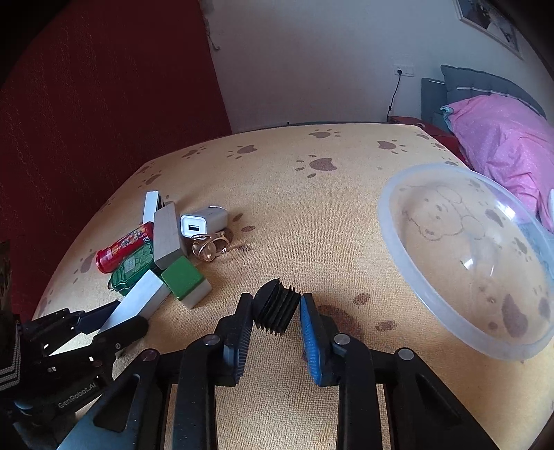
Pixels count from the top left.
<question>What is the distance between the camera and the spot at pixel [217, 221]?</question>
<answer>Somewhere near 19.7 centimetres.</answer>
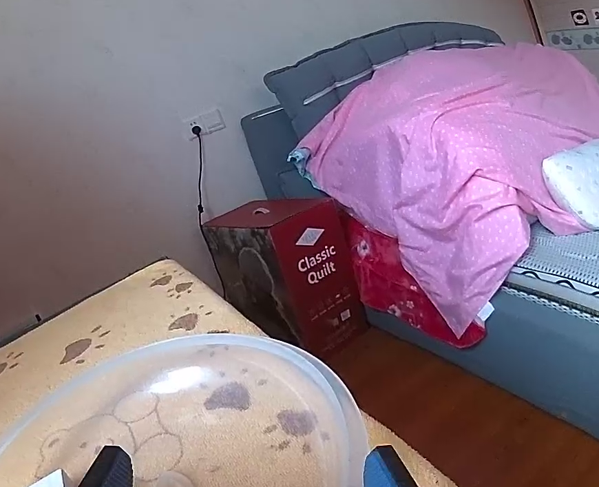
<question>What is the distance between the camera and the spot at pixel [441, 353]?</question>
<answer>Somewhere near 122.6 centimetres.</answer>
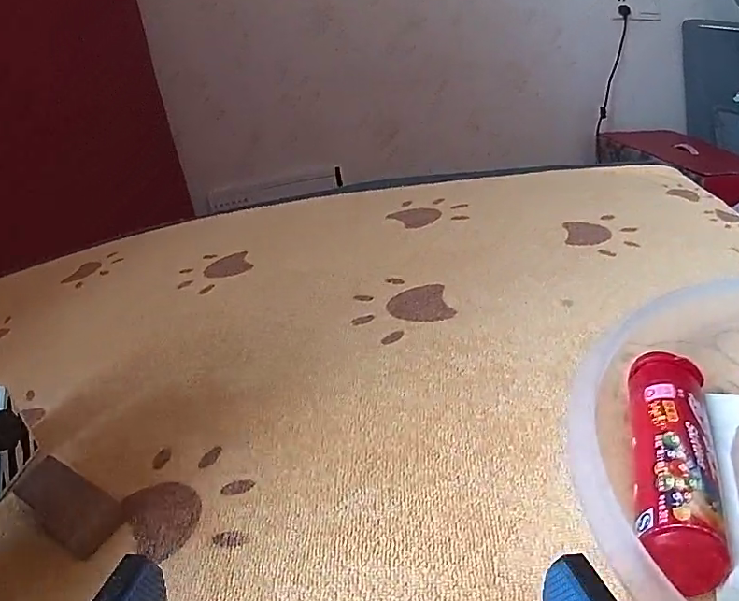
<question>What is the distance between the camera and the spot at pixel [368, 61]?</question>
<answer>Somewhere near 152.5 centimetres.</answer>
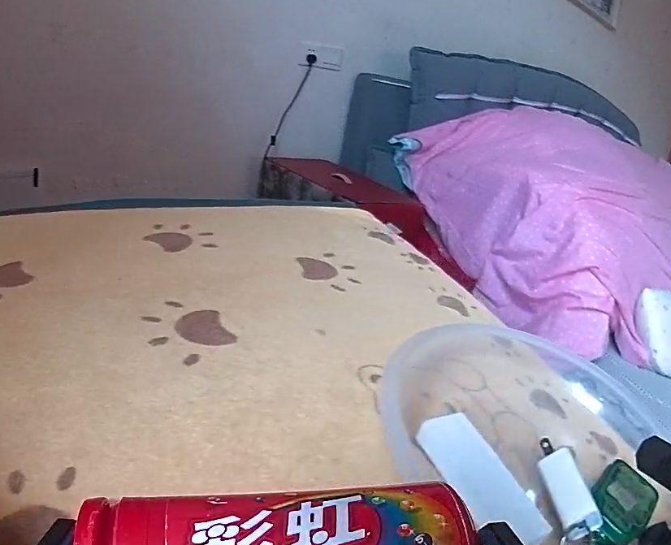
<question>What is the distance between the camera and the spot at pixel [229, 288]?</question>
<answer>Somewhere near 36.9 centimetres.</answer>
